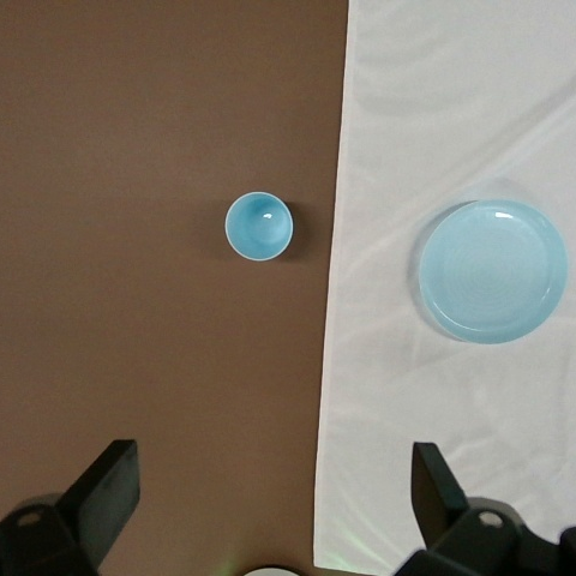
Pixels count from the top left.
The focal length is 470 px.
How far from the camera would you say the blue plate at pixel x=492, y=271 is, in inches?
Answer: Somewhere near 23.4 inches.
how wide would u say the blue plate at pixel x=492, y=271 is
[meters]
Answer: It measures about 0.190 meters.
